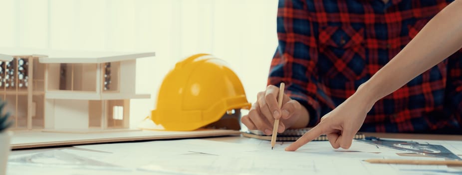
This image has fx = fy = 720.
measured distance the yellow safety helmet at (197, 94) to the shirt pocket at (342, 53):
0.4 m
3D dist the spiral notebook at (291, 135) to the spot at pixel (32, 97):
0.6 m
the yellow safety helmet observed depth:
1.8 m
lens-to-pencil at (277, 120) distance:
1.5 m
